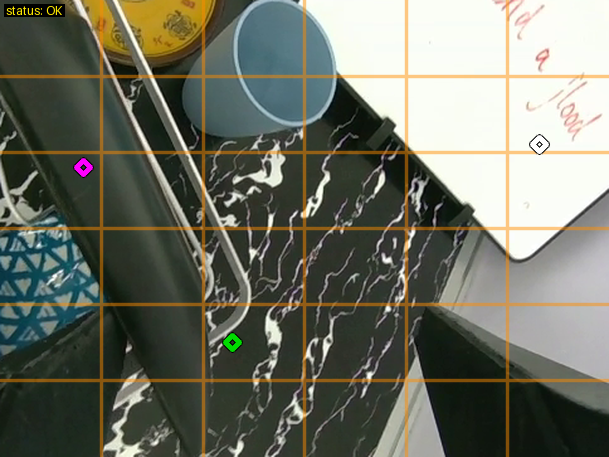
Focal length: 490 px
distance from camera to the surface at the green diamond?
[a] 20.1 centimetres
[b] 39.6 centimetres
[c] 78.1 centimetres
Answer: [b]
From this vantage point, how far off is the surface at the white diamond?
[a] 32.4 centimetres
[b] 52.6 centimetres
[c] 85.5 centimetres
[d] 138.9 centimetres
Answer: [b]
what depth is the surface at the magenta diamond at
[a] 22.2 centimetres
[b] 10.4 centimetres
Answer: [b]
